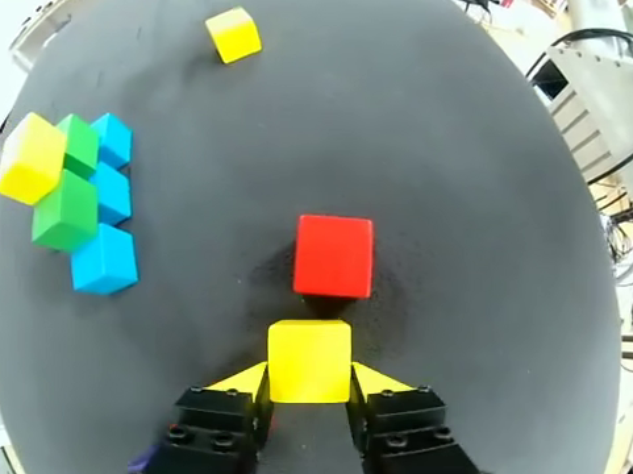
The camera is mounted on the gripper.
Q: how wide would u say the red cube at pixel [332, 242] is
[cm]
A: approximately 2.9 centimeters
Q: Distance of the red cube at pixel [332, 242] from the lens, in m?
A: approximately 0.108 meters
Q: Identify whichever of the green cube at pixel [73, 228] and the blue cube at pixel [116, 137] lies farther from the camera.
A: the blue cube
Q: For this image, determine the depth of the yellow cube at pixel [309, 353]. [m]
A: approximately 0.093 meters
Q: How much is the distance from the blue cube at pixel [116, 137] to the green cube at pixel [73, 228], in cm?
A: approximately 8.2 centimeters
